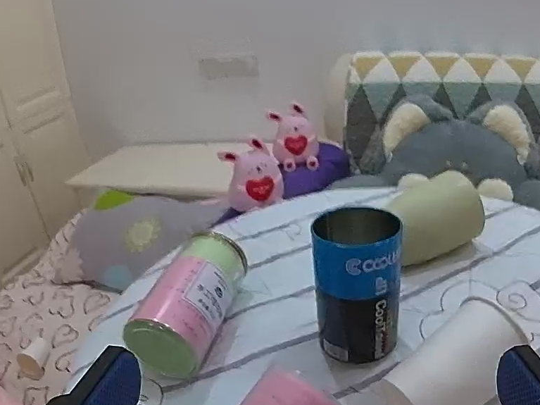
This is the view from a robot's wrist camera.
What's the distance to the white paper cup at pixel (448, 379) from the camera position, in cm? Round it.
24 centimetres or so.
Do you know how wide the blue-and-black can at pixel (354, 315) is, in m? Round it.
I'd put it at 0.06 metres.
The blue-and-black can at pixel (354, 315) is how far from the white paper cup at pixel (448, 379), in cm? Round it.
That's roughly 9 centimetres.
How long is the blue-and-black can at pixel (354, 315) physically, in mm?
It's 120 millimetres long.
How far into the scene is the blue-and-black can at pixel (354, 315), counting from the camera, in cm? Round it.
The depth is 31 centimetres.
